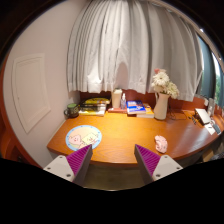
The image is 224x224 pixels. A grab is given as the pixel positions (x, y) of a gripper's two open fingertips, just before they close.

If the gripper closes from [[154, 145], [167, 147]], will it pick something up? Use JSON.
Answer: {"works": true}

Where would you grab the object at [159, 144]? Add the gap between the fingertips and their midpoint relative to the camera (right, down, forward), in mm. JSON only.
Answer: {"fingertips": [[153, 145], [167, 147]], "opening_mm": 88, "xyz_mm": [265, 189, 394]}

